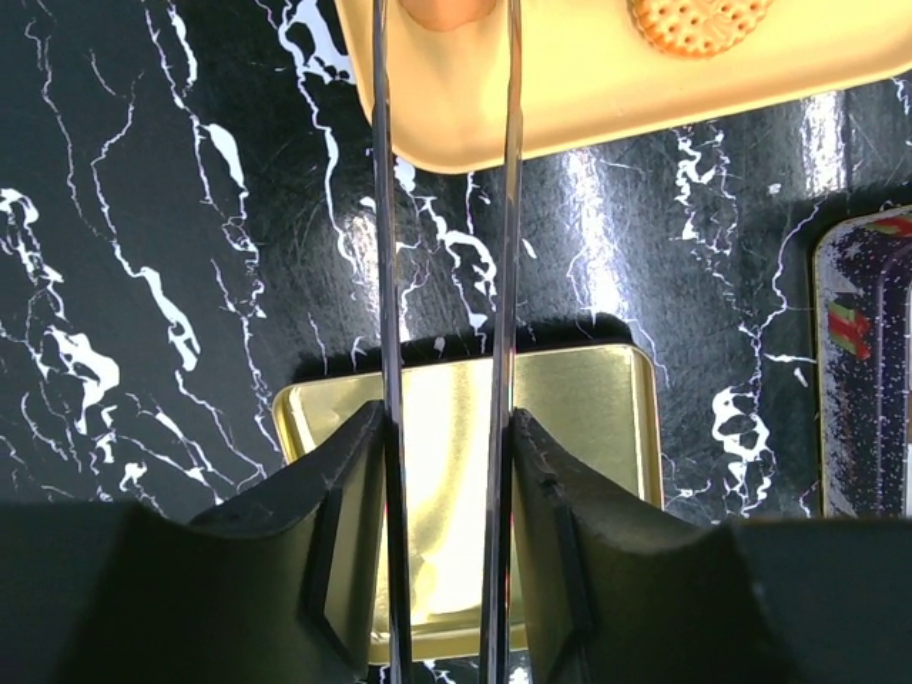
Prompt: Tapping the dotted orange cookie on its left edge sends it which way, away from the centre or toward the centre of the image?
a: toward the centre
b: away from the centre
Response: b

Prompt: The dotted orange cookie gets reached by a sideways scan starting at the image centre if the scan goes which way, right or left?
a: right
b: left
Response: a

